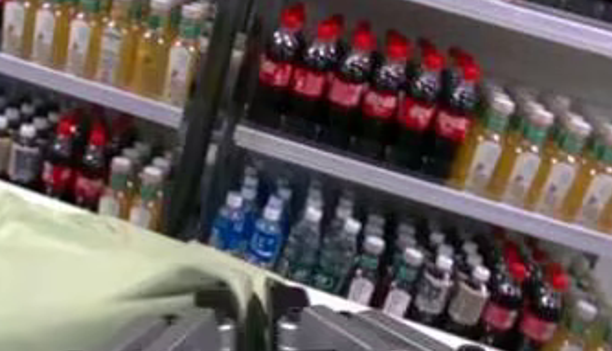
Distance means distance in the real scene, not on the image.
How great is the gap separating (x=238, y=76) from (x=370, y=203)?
49.7 cm

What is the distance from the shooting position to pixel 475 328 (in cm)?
129.3

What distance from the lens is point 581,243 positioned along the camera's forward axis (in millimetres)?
1205

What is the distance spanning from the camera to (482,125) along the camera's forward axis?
3.939 ft

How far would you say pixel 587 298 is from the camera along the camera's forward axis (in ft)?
4.242

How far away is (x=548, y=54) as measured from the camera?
147.0 cm

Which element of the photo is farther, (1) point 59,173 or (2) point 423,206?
(2) point 423,206

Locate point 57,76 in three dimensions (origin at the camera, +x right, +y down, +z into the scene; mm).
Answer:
(-504, -202, 1188)

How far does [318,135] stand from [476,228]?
18.60 inches

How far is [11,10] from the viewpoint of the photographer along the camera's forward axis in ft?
3.906

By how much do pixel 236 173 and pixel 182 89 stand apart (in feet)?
0.784

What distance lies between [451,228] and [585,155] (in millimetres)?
352

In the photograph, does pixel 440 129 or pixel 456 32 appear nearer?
pixel 440 129

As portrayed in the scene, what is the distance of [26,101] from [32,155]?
24.2 centimetres

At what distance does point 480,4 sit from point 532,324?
62.6cm

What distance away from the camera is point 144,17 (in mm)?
1226

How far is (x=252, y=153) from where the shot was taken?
1.443 m

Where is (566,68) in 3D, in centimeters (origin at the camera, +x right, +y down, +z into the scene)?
(59.9, -24.7, 148.1)

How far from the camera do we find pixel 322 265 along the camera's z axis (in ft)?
4.174

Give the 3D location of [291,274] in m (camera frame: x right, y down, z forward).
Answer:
(-0.034, 0.206, 1.275)

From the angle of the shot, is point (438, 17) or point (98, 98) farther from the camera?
point (438, 17)
